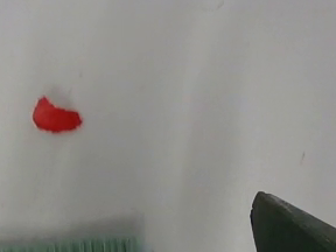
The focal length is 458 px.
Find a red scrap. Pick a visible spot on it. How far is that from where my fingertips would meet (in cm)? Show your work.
Where the fingertips would meet: at (118, 204), depth ≈ 14.9 cm
Red scrap: at (56, 114), depth ≈ 32.8 cm
Ahead = object depth − fingertip depth = 32.8 − 14.9 = 17.9 cm
Right of the fingertips ≈ -4.6 cm
Down from the fingertips ≈ -4.4 cm
Total distance = √(ahead² + right² + down²) = √(17.9² + (-4.6)² + (-4.4)²) = 19.0 cm
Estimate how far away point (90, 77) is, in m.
0.339
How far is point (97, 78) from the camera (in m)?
0.337
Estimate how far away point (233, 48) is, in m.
0.324
